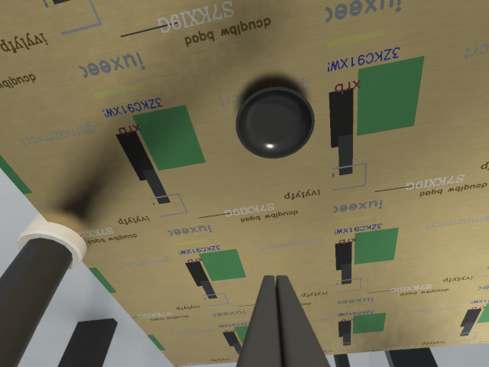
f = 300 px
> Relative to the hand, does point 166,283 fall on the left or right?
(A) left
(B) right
(A) left
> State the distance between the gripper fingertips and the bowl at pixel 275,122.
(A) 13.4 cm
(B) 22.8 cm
(B) 22.8 cm
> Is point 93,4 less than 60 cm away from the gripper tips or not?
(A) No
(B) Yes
(B) Yes
